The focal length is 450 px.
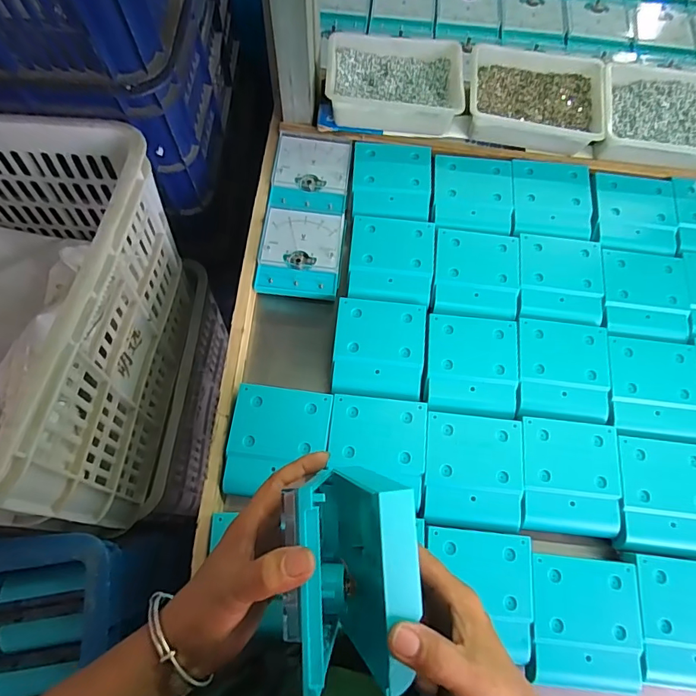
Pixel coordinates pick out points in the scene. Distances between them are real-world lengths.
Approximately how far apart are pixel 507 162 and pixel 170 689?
0.636 m

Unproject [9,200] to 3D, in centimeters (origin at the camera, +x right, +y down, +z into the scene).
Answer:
(-43.6, -19.0, 58.6)

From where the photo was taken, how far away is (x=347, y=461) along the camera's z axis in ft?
1.534

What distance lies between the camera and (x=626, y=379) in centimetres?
50.6

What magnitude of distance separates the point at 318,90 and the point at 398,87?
10.5 cm

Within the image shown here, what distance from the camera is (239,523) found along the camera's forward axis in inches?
11.89

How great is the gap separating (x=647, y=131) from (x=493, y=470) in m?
0.467

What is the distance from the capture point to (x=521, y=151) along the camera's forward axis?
2.011 ft

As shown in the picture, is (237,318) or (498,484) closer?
(498,484)

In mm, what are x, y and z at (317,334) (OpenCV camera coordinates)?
(-37, -16, 545)

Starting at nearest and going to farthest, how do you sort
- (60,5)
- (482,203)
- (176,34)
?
(60,5) < (176,34) < (482,203)

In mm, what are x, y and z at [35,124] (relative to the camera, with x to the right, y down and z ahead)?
(-337, -241, 490)

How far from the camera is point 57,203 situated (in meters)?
0.592

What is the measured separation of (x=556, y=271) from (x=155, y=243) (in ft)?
1.632

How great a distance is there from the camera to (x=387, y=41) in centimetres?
60.5

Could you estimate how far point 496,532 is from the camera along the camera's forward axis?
45.4cm

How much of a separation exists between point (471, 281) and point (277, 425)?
0.926 ft

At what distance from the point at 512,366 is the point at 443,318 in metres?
0.093

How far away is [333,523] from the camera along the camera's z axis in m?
0.352

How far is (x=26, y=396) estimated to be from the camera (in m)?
0.372

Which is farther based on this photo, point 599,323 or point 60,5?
point 599,323

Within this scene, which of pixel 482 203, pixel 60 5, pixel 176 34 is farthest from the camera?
pixel 482 203
